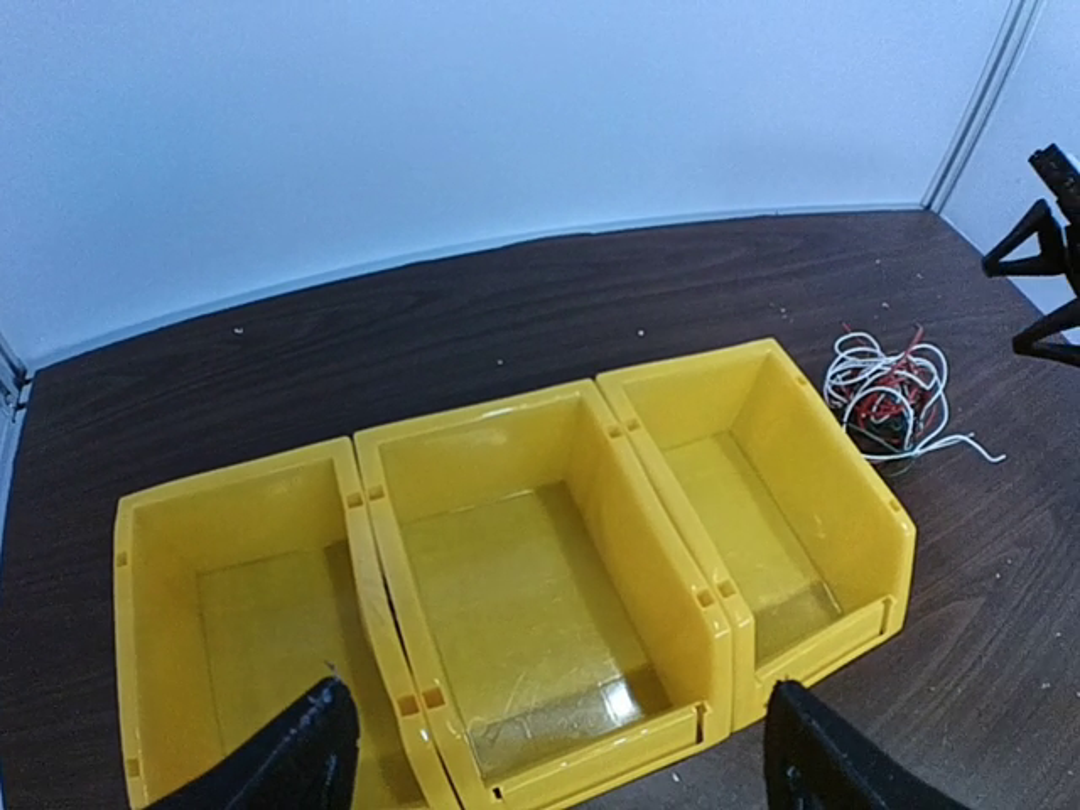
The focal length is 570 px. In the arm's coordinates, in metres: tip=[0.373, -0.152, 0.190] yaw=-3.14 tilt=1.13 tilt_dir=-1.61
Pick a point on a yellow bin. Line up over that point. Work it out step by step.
Yellow bin: at (793, 527)
Going straight down, the gripper lands at: (529, 775)
Offset right in the image ≈ 0.158 m
Offset up in the image ≈ 0.142 m
Image right, in the arm's axes = (cos(yaw), sin(yaw)) = (cos(-3.14), sin(-3.14)) = (-1.000, -0.002)
Image up, in the arm's axes = (-sin(yaw), cos(yaw)) = (0.002, -1.000)
Move = offset right × image right + offset up × image up = 0.158 × (-1.000, -0.002) + 0.142 × (0.002, -1.000) = (-0.158, -0.142) m
Target = tip + move = (0.373, -0.152) + (-0.158, -0.142) = (0.215, -0.294) m
Length of the move = √((-0.158)² + (-0.142)²) = 0.212 m
Lined up already (within 0.02 m)? 0.212 ≥ 0.02, so no
